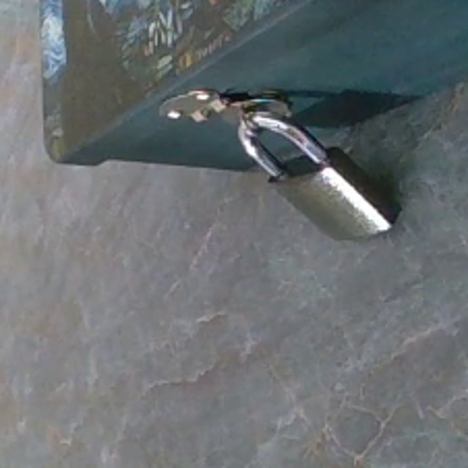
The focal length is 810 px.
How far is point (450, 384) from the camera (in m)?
0.22
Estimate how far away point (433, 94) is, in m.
0.23
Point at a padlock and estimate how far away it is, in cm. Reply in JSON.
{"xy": [334, 193], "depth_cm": 23.4}
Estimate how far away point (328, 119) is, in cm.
25.1
